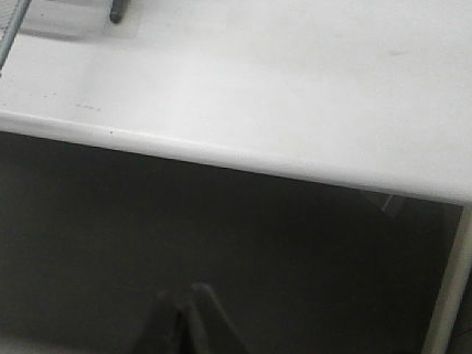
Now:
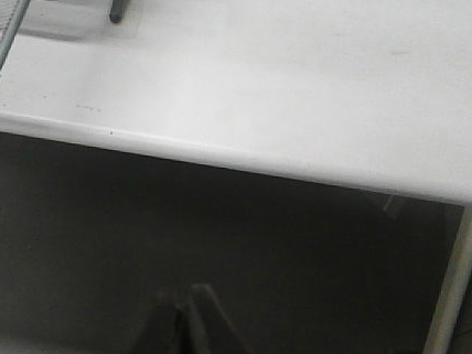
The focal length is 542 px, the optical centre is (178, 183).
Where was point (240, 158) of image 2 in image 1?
[241, 157]
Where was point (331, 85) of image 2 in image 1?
[331, 85]
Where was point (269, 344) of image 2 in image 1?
[268, 344]
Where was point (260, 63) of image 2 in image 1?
[260, 63]
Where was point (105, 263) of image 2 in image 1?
[104, 263]
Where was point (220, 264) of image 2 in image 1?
[219, 264]
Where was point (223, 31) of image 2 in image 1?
[223, 31]
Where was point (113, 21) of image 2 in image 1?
[113, 21]
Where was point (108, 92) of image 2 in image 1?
[109, 91]
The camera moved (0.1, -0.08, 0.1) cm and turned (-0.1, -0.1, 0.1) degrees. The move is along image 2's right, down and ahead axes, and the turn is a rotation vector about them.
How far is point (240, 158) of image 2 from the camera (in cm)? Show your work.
Same point in image 1: (241, 157)
Lens distortion: small
Without the rotation = (241, 157) rotated by (0.1, 0.1, -0.1) degrees = (242, 156)
Disparity in x = 242 - 240 = 2 px, too small to triangulate
Depth ≈ 41.8 cm
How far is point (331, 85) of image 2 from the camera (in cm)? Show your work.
Same point in image 1: (331, 85)
Lens distortion: small
Without the rotation = (331, 85) rotated by (0.1, 0.1, -0.1) degrees = (332, 84)
Disparity in x = 332 - 331 = 1 px, too small to triangulate
Depth ≈ 44.6 cm
